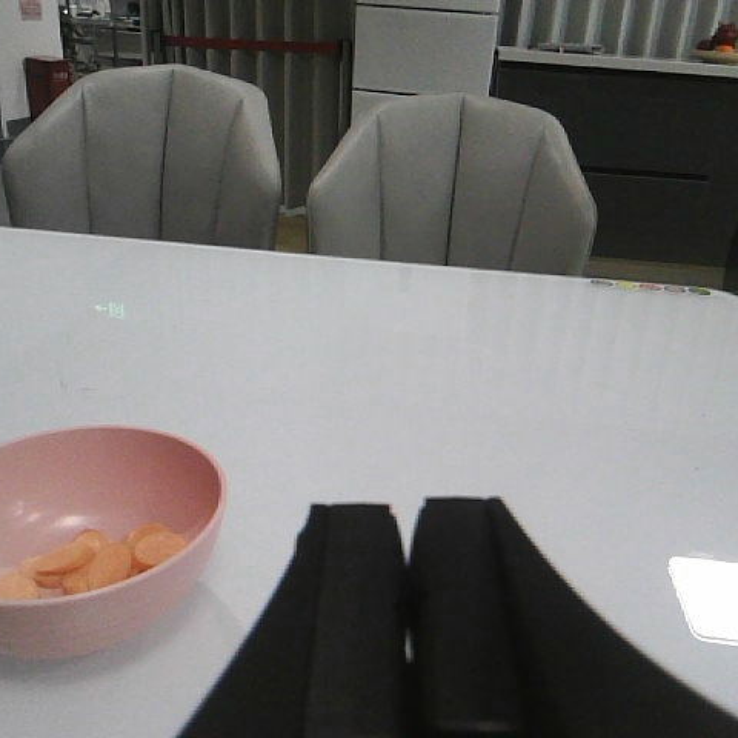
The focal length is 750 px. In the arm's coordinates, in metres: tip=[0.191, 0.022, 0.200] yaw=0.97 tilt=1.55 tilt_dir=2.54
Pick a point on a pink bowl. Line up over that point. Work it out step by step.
Pink bowl: at (22, 498)
Spot straight below the gripper: below the image
Offset right in the image ≈ -0.184 m
Offset up in the image ≈ 0.229 m
Image right, in the arm's axes = (cos(yaw), sin(yaw)) = (cos(0.97), sin(0.97)) = (0.565, 0.825)
Image up, in the arm's axes = (-sin(yaw), cos(yaw)) = (-0.825, 0.565)
Move = offset right * image right + offset up * image up = -0.184 * (0.565, 0.825) + 0.229 * (-0.825, 0.565) = (-0.293, -0.022) m
Target = tip + move = (0.191, 0.022) + (-0.293, -0.022) = (-0.102, 0.000) m
Distance to move = sqrt((-0.293)^2 + (-0.022)^2) = 0.294 m
Lined up before moving (within 0.02 m)? 0.294 >= 0.02, so no
